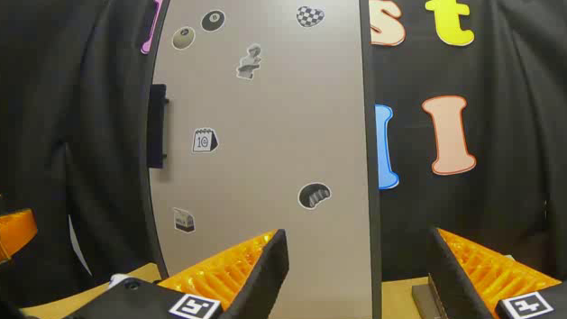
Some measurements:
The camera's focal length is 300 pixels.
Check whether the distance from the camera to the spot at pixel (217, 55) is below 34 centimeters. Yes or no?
no
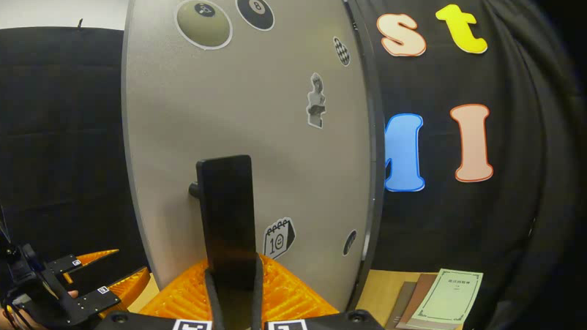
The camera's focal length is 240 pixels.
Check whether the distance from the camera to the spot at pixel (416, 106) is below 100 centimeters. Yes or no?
yes
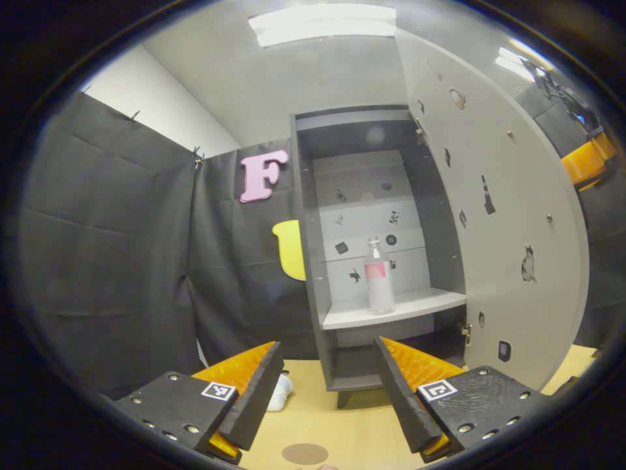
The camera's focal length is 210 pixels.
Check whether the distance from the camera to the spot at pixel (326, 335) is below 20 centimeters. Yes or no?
no
